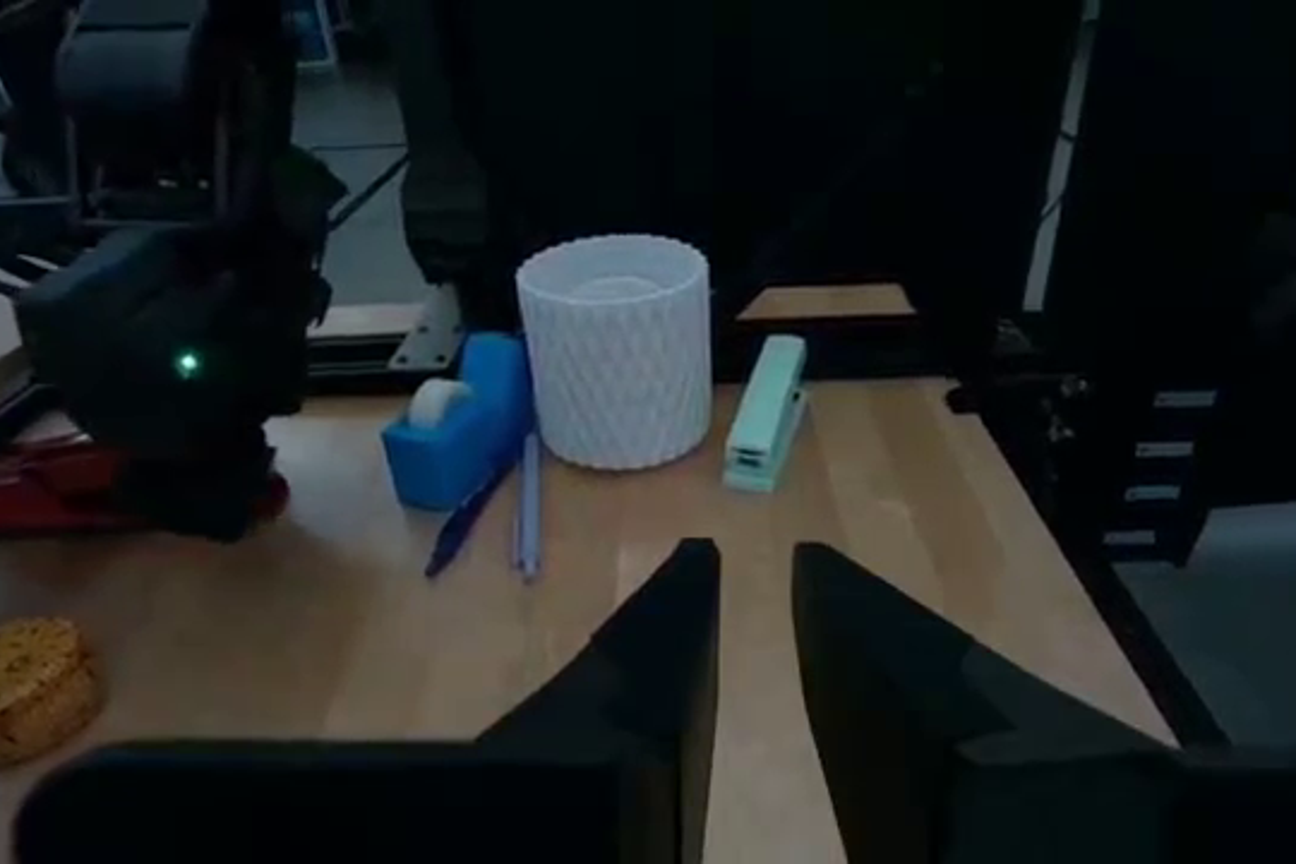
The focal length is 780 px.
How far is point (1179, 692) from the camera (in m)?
0.352
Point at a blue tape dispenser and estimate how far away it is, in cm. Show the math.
Location: (459, 430)
Edges: (424, 384), (501, 460)
Apparent span = √((501 - 424)² + (460 - 384)²) = 108 px
Actual span ≈ 6.7 cm
Distance from the camera = focal length × actual span / apparent span = 780 × 6.7 / 108 = 48.4 cm
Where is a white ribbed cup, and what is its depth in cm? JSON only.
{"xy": [634, 397], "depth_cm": 47.6}
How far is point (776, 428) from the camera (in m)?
0.479
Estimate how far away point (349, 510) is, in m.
0.494
